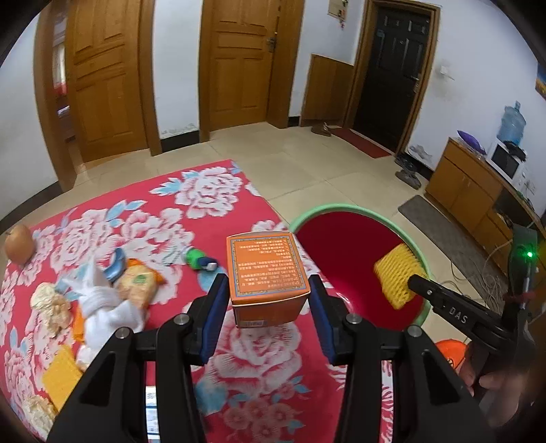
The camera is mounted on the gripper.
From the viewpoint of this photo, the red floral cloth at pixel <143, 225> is 0.26 m away.
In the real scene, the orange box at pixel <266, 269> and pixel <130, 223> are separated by 0.25 m, point to point.
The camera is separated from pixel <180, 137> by 1.55 m.
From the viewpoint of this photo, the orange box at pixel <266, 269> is 0.11 m away.
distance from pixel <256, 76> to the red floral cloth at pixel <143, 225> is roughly 2.16 m
